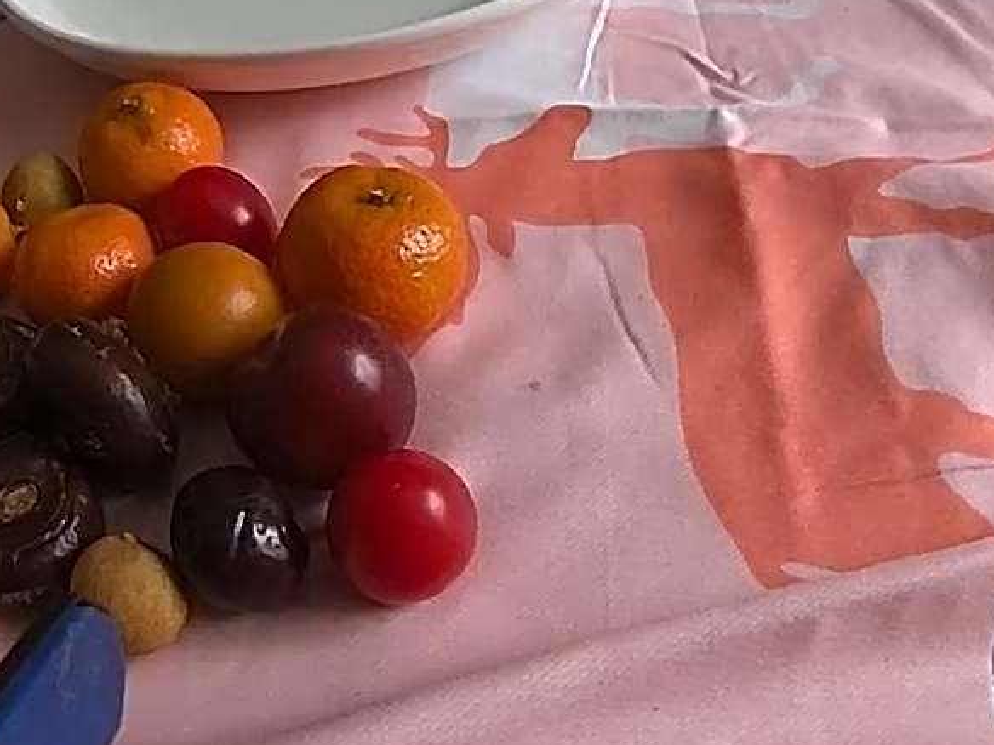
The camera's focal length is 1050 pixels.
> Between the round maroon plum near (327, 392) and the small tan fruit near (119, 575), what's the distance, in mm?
Approximately 57 millimetres.
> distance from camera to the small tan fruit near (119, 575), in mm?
Its depth is about 190 millimetres.
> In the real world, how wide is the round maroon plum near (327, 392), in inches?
About 1.5 inches, judging by the image.
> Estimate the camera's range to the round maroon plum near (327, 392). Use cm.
Its depth is about 20.9 centimetres.
